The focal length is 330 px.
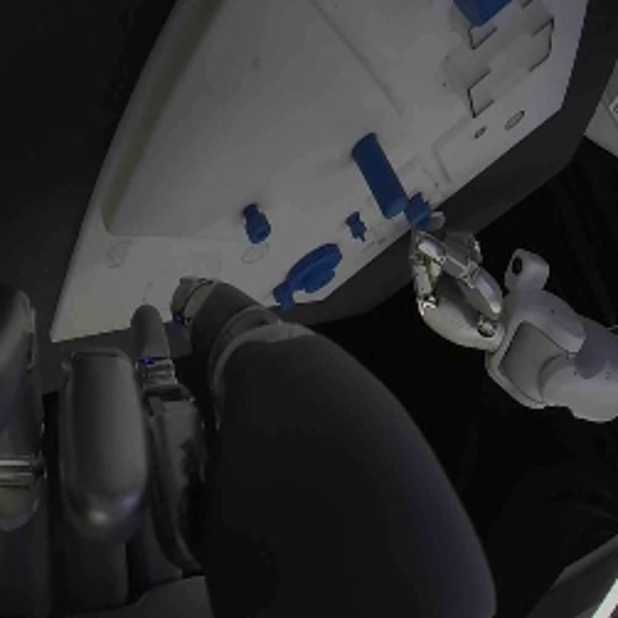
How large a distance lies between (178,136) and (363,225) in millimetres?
221

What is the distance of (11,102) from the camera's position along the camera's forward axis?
0.241ft

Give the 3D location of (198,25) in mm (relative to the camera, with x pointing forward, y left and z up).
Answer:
(86, 29, 71)

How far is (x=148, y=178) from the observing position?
0.12 meters

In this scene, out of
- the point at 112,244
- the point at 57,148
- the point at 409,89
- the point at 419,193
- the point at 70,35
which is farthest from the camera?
the point at 419,193

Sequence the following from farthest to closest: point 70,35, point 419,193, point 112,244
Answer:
point 419,193, point 112,244, point 70,35

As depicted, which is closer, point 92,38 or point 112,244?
point 92,38

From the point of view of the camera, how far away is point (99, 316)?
19.6 centimetres

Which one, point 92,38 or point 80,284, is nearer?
point 92,38

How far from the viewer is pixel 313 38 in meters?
0.11

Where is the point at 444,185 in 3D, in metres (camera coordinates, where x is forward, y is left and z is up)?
(0.362, -0.154, 0.112)

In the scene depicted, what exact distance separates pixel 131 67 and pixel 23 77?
0.123 ft

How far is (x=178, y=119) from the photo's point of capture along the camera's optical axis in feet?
0.34

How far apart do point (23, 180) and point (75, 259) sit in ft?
0.17

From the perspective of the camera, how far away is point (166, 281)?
21.5 cm

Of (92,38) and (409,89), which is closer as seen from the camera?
(92,38)

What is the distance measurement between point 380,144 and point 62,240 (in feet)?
0.59

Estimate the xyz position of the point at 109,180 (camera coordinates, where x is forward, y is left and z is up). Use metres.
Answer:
(0.118, 0.079, 0.046)

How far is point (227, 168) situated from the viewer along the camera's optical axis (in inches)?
5.52

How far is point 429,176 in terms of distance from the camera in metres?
0.31

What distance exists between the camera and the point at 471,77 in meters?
0.17

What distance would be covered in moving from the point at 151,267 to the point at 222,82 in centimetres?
11.8

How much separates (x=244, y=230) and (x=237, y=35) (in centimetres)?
11.0
